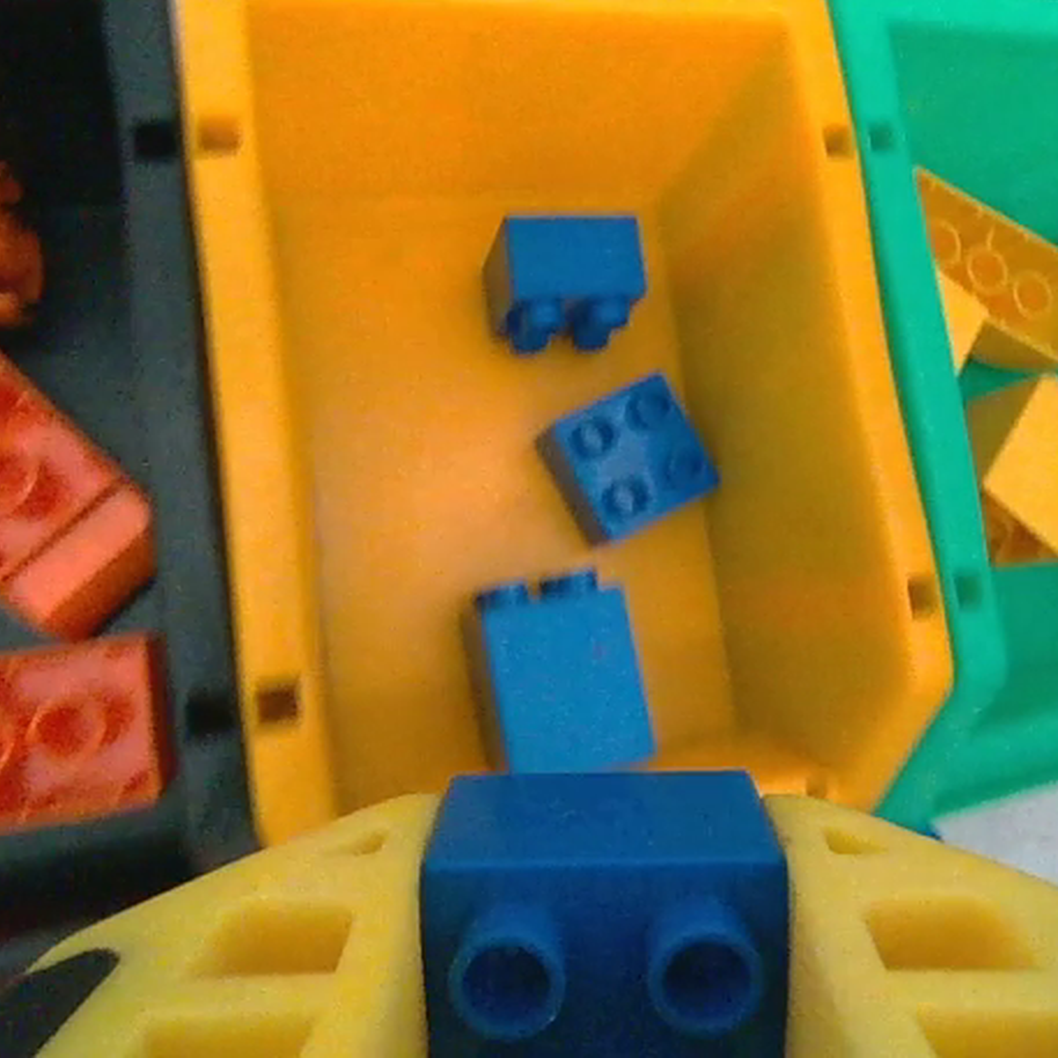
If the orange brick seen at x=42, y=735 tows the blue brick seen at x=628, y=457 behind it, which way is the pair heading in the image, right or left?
left
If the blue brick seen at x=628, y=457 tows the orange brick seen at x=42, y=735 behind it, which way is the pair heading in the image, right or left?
right
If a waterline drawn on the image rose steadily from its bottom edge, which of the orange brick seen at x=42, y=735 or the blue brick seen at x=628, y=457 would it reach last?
the blue brick
